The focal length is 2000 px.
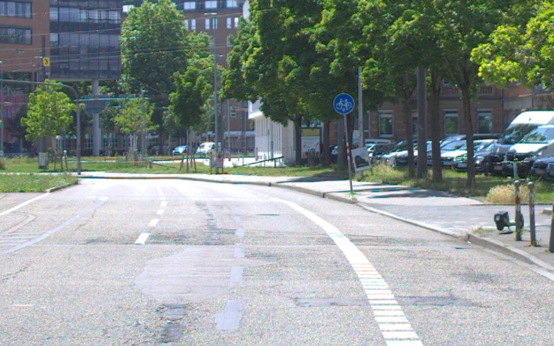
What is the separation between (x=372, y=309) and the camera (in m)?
18.0

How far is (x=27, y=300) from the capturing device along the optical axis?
18.8 meters

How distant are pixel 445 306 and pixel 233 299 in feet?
6.92

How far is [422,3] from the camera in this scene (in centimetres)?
5641

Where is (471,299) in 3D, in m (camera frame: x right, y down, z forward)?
(1.88, 1.21, 19.31)

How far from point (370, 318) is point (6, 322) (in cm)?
305

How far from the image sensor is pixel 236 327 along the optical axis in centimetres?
1626

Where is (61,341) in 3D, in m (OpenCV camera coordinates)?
(-1.62, 1.25, 15.04)

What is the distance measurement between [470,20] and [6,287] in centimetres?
3759

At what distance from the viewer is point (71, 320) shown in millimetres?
16786

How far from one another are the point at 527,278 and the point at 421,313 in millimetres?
5355

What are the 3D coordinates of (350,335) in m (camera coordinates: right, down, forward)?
(0.57, 1.24, 15.38)

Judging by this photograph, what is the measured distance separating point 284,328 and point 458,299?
3685 millimetres

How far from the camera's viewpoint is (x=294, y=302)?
1889 cm

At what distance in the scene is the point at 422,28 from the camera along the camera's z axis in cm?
5438

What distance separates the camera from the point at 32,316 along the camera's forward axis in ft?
56.7

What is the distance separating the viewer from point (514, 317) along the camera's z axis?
55.9 feet

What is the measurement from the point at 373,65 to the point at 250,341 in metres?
56.4
